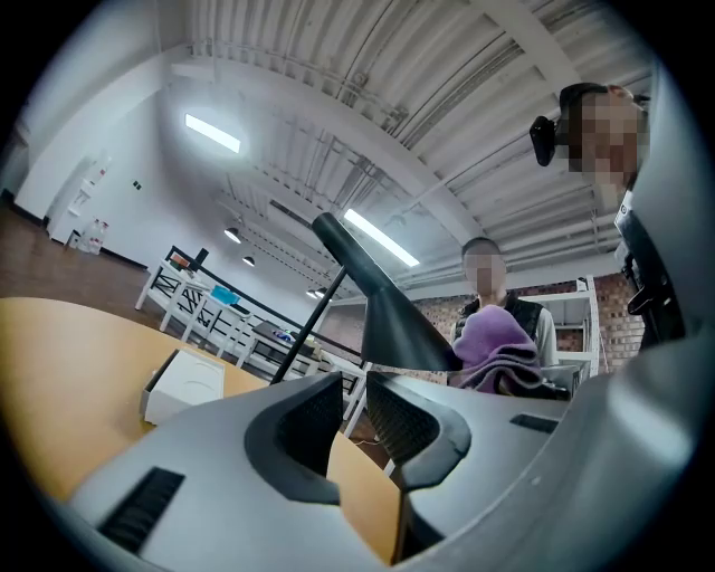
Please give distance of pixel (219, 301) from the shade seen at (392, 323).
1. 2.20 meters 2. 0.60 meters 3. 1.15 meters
1.
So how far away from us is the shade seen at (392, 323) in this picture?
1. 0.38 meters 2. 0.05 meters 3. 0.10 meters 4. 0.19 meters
4.
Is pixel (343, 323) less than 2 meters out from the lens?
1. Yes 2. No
2.
